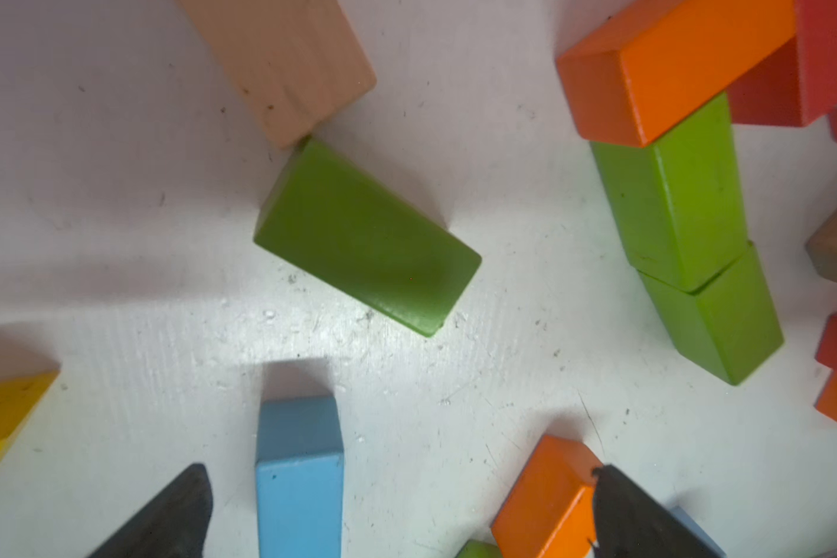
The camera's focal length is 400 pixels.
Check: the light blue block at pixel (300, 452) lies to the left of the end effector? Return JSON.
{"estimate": true}

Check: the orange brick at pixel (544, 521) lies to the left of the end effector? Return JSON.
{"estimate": false}

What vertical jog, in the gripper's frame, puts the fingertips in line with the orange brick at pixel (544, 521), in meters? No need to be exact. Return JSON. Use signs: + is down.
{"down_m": 0.09}

